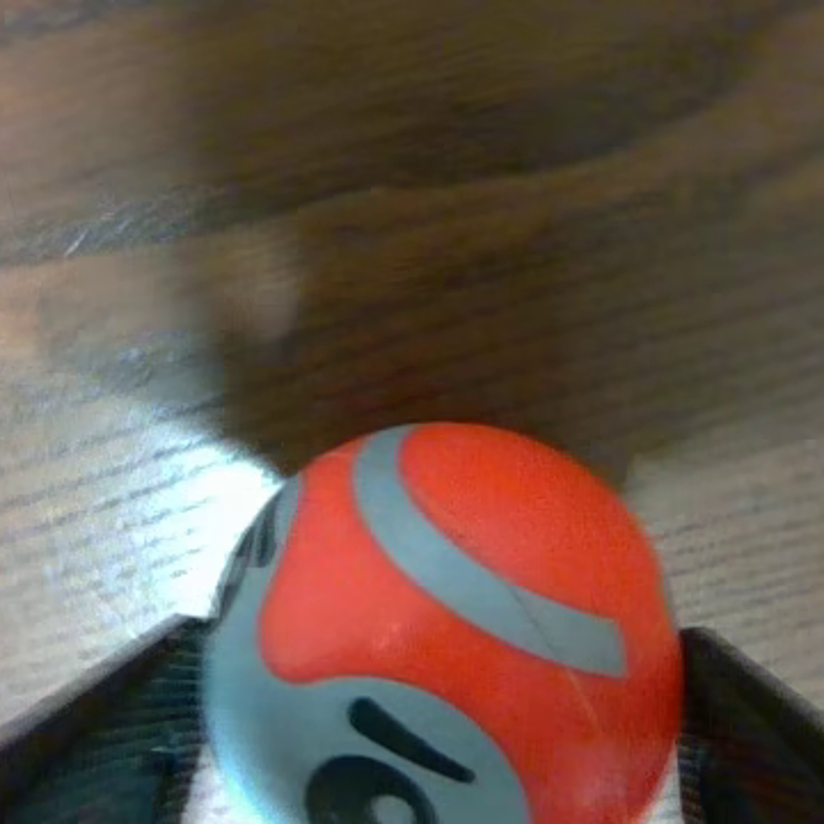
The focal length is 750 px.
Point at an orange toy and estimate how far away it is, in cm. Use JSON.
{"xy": [447, 664], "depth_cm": 7.5}
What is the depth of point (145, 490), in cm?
12.2
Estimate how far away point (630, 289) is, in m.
0.111
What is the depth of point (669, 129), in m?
0.103
